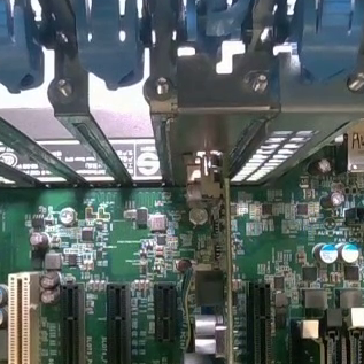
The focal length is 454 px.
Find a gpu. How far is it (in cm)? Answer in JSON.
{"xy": [206, 292], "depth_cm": 14.3}
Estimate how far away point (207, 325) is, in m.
0.141
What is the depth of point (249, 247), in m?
0.203
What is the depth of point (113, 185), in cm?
20.5
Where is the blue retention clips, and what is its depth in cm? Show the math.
Position in the image: (111, 23)
Endpoints: (77, 35), (138, 30)
Span in pixels = √((138 - 77)² + (35 - 30)²) = 61 px
True span ≈ 1.1 cm
Depth = focal length × true span / span in pixels = 454 × 1.1 / 61 = 8.2 cm
